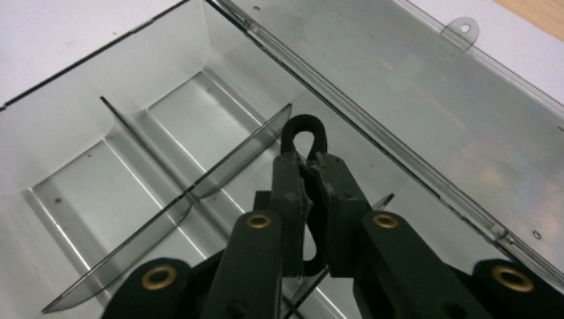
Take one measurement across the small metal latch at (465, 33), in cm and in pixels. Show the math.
Physical size ≈ 1.9 cm
Edges: (450, 23), (475, 39)
Apparent size = √((475 - 450)² + (39 - 23)²) = 30 px
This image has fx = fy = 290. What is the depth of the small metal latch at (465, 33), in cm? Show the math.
Depth = focal length · physical size / apparent size = 290 · 1.9 / 30 = 18.4 cm
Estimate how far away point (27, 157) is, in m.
0.125
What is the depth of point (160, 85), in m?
0.151
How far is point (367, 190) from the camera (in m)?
0.144
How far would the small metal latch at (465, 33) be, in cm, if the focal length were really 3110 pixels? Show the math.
Depth = focal length · physical size / apparent size = 3110 · 1.9 / 30 = 197.0 cm
